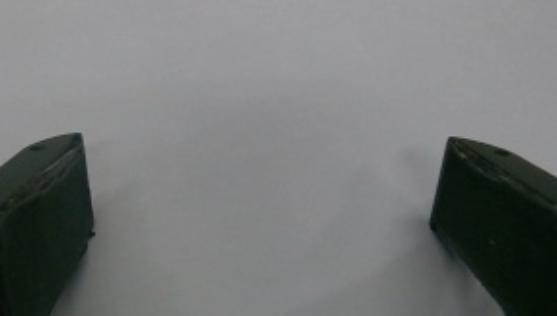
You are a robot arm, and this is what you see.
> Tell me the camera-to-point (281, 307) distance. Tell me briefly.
It's roughly 9.5 cm from the lens.
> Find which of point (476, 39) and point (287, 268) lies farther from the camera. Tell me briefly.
Point (476, 39) is the more distant one.
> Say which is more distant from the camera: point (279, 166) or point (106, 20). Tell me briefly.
Point (106, 20) is deeper.
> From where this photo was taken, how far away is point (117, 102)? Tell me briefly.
12.3 cm or so.
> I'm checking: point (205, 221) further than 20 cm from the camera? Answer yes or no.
No
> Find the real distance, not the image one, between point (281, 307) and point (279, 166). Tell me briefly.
roughly 3.8 cm
